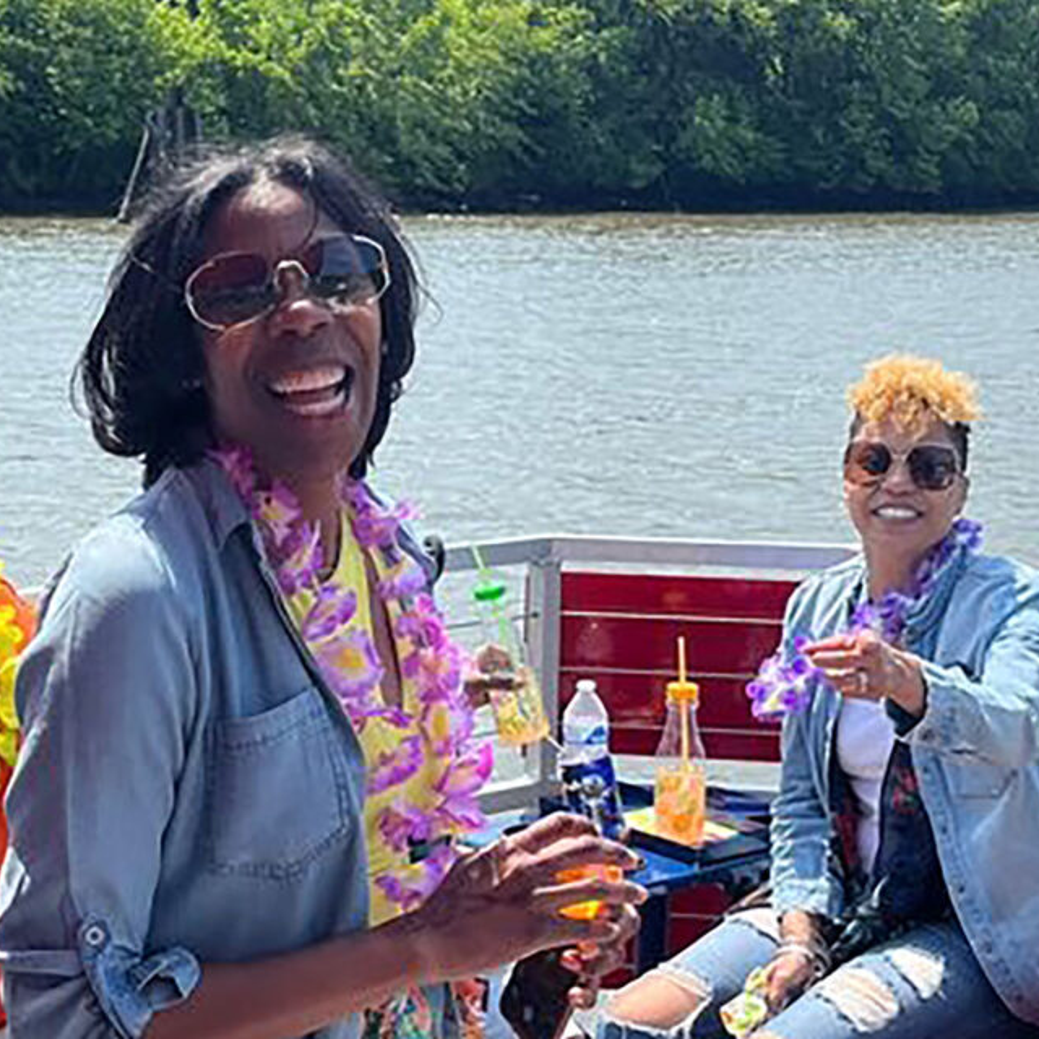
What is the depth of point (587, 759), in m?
3.410
